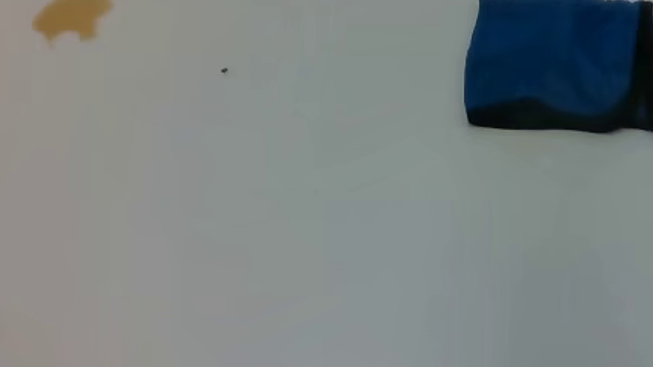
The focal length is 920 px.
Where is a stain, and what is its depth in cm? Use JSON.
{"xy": [73, 14], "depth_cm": 62.0}
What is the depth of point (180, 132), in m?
0.571
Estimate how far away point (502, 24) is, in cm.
60.8
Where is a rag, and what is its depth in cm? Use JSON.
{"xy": [567, 65], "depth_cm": 58.6}
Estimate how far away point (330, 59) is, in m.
0.605
